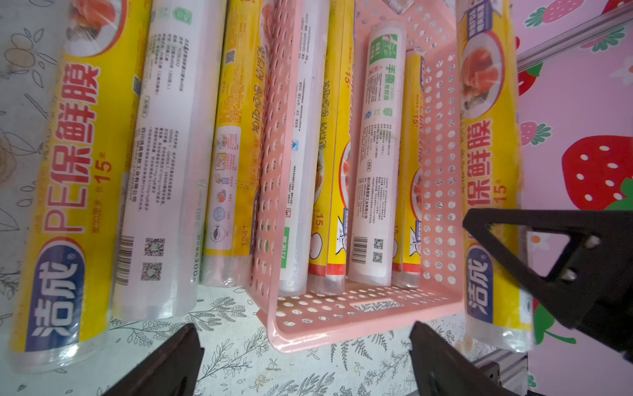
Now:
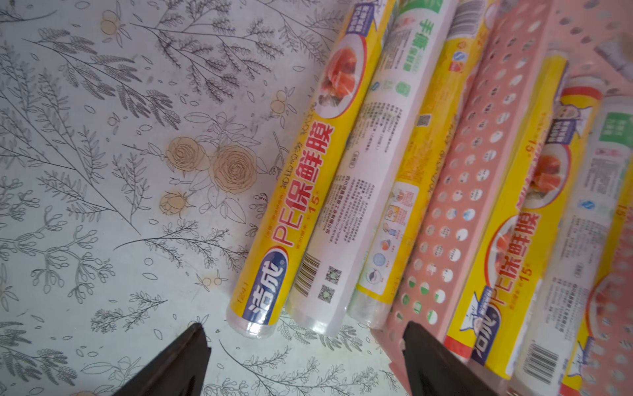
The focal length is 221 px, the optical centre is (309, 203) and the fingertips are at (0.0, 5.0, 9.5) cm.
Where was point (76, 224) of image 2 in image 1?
out of view
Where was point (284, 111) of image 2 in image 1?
[35, 63]
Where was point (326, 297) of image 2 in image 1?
[152, 275]
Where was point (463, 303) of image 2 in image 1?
[332, 230]
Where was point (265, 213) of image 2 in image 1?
[33, 203]
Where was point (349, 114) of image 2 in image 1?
[120, 50]
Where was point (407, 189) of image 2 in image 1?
[230, 132]
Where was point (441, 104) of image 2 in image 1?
[241, 36]
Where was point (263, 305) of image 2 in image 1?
[58, 321]
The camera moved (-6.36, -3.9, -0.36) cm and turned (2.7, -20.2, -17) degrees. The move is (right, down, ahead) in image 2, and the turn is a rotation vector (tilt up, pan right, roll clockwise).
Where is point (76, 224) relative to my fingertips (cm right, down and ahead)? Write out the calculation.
In image 1: out of view, so can't triangulate
Depth ≈ 16.7 cm
Right of the camera ≈ -17.6 cm
Down from the camera ≈ 1.4 cm
Offset = (right, down, depth) − fingertips = (-17.6, 1.4, 16.7) − (0.0, 5.0, 9.5) = (-17.6, -3.6, 7.2) cm
Between the fingers? no
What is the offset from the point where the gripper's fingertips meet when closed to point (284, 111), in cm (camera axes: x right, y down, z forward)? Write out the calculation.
In image 1: (35, 63)
Lens distortion: small
Corrected for the turn = (35, 63) rotated by (-2.7, 20.2, 17) degrees = (213, 65)
Parallax in x = 213 − 284 = -71 px
Pixels from centre = 213 − 309 = -96 px
Depth = (focal length × move right − pixels from centre × move ahead) / parallax = (221 × (-6.36) − (-96) × (-0.36)) / (-71) = (-1405.56 − 34.56) / (-71) = -1440.12 / (-71) = 20.3 cm
Right of the camera ≈ -2.3 cm
Down from the camera ≈ -8.0 cm
Offset = (right, down, depth) − fingertips = (-2.3, -8.0, 20.3) − (0.0, 5.0, 9.5) = (-2.3, -13.0, 10.8) cm
Between the fingers? no
